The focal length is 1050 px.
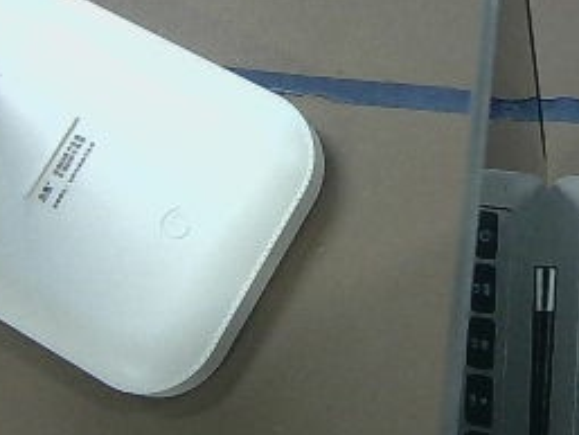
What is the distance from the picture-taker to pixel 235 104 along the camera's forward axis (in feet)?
1.302

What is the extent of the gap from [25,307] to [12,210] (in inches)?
1.45

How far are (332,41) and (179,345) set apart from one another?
0.426ft

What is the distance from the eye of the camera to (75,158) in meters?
0.406

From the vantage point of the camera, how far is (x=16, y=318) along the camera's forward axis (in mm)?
402

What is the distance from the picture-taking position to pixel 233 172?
15.35 inches

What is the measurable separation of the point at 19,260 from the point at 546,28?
0.704ft

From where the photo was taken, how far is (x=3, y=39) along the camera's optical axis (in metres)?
0.428

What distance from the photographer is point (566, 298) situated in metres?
0.354

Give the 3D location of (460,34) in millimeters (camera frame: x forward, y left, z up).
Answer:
(396, -65, 70)

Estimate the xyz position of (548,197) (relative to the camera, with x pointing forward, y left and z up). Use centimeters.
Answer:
(36.5, -9.2, 0.7)

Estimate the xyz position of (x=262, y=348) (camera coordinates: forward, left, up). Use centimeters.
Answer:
(38.7, 0.9, -4.7)

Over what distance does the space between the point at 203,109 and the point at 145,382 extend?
10.1 centimetres

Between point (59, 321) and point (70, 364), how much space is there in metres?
0.020

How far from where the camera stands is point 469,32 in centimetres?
39.5

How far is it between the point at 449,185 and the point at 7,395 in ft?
0.594

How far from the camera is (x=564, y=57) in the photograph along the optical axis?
1.255 feet

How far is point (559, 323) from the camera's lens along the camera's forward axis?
35.3cm
